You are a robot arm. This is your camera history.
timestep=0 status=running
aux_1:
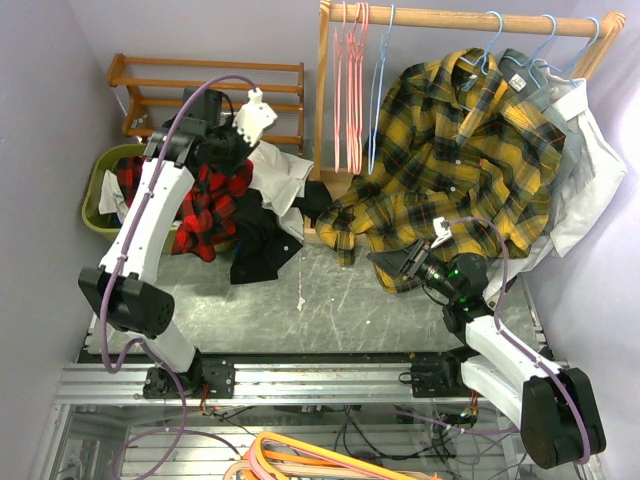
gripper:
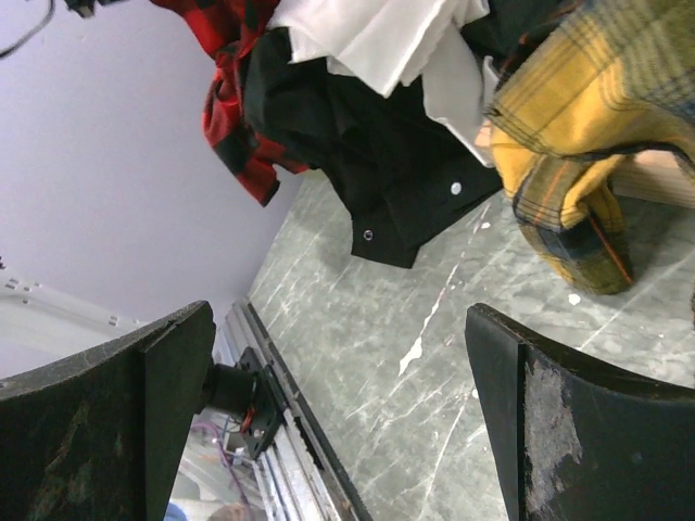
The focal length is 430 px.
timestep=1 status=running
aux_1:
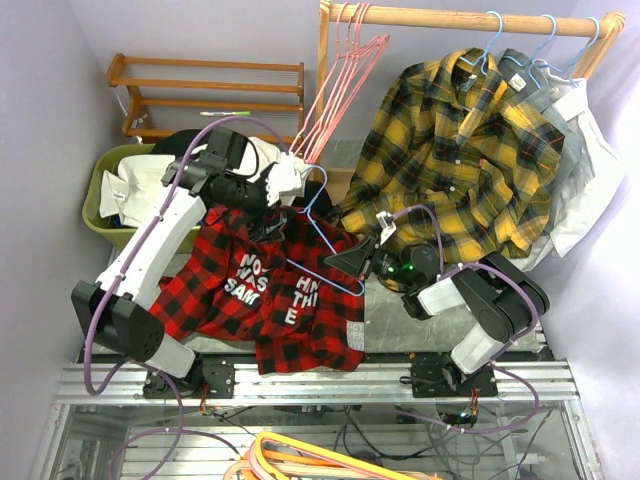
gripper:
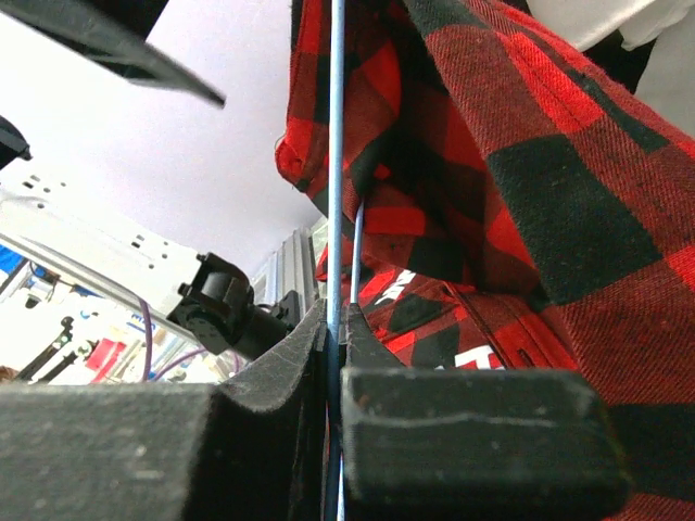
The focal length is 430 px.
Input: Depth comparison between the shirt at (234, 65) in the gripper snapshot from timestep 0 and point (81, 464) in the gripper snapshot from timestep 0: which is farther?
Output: shirt at (234, 65) in the gripper snapshot from timestep 0
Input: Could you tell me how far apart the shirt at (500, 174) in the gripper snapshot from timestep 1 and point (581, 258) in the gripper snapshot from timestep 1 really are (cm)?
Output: 2.9
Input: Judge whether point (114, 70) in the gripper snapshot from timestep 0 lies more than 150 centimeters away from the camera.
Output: no
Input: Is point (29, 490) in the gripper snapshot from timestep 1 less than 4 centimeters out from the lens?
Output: yes
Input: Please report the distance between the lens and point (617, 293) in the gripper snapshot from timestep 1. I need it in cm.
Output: 10.4
